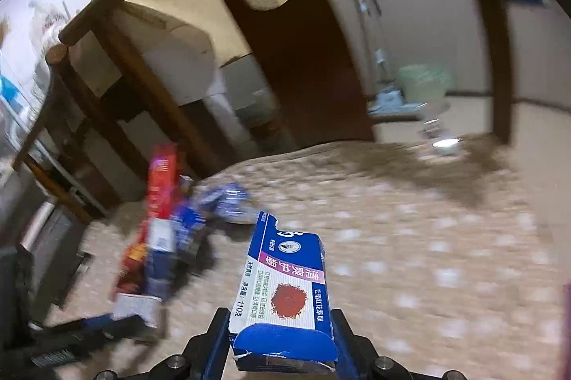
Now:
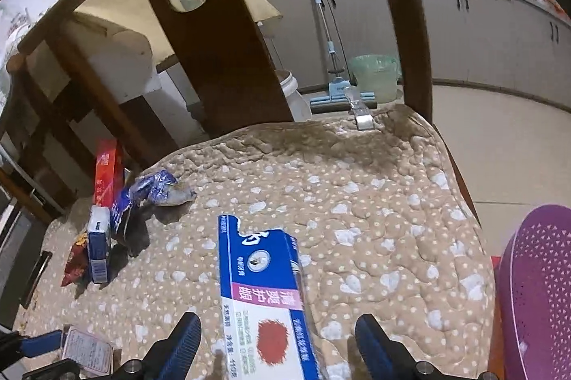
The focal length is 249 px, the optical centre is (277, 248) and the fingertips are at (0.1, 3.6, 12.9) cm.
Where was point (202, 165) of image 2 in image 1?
[276, 180]
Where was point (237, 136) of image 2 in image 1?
[318, 152]
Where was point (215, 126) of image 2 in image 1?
[293, 138]
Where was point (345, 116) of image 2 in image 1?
[428, 139]
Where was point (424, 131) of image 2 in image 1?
[511, 165]
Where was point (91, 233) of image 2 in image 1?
[152, 250]
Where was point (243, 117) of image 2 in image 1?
[323, 132]
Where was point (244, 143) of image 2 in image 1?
[326, 160]
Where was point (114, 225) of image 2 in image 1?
[177, 241]
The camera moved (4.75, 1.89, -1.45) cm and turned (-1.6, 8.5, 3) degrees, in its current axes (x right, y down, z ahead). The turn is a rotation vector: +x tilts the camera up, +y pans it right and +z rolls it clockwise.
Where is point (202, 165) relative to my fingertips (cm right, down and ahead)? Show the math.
In image 1: (276, 180)
Lens distortion: too large to triangulate
Estimated depth ≈ 29.6 cm
Right of the camera ≈ -9.6 cm
Down from the camera ≈ -10.7 cm
Offset = (right, down, depth) − fingertips = (-9.6, -10.7, 29.6) − (0.1, 3.6, 12.9) = (-9.7, -14.3, 16.7) cm
Would closing now pinch that exact spot? no
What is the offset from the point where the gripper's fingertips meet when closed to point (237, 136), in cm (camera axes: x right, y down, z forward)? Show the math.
In image 1: (318, 152)
Lens distortion: too large to triangulate
Estimated depth ≈ 26.9 cm
Right of the camera ≈ -4.7 cm
Down from the camera ≈ -13.3 cm
Offset = (right, down, depth) − fingertips = (-4.7, -13.3, 26.9) − (0.1, 3.6, 12.9) = (-4.8, -16.9, 14.0) cm
Would closing now pinch that exact spot? no
